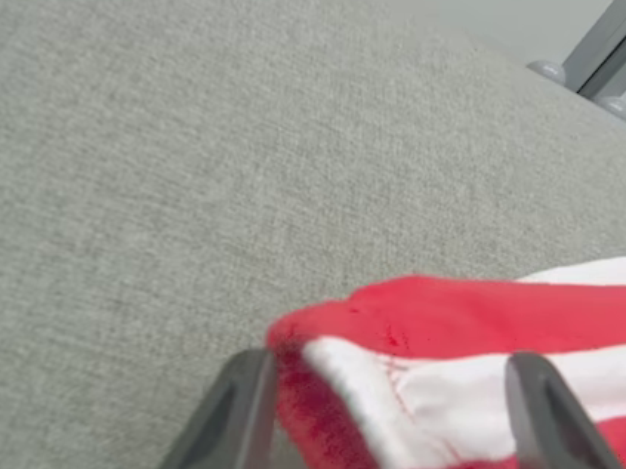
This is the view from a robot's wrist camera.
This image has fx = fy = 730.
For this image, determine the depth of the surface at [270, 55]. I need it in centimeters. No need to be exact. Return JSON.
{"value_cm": 23}
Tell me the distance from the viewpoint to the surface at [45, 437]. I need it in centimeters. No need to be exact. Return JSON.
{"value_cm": 13}
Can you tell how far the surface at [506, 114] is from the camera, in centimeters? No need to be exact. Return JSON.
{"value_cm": 27}
